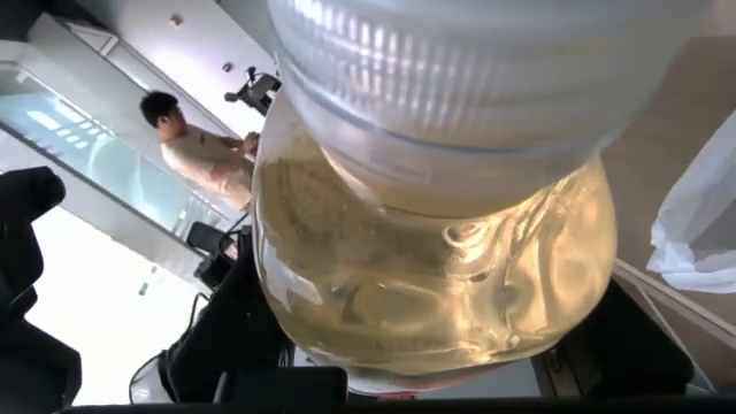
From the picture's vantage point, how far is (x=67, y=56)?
127.76 inches

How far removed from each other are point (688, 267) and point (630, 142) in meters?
0.38

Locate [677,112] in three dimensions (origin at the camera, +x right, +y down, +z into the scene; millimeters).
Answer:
(574, -174, 681)

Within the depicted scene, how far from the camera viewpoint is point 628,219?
628mm

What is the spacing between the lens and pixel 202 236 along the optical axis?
2867 mm

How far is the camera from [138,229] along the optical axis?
2589 millimetres

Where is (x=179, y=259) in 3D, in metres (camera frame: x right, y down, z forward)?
(-1.361, 0.389, 2.722)

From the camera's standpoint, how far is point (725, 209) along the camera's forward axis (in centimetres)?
47.8

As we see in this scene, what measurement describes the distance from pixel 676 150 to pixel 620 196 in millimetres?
122

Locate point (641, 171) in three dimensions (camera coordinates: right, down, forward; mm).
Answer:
(496, -62, 668)

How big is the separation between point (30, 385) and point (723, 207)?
73.0 cm

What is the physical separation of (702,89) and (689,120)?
73mm

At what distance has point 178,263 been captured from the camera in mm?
2725

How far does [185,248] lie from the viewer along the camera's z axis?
2.72 metres

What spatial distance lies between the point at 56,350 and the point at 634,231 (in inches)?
29.23

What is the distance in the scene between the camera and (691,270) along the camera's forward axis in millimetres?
420

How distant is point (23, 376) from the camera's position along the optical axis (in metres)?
0.24

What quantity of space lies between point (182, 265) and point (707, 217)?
114.70 inches
